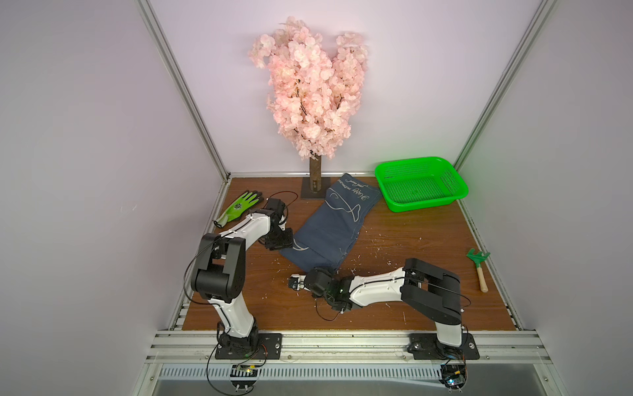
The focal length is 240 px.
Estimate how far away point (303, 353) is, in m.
0.740
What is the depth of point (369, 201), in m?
1.112
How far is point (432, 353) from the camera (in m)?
0.731
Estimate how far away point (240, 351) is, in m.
0.690
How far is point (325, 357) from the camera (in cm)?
74.1
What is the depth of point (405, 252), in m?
0.958
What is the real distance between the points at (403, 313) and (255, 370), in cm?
50.1
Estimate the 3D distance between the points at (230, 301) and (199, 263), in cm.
10.6
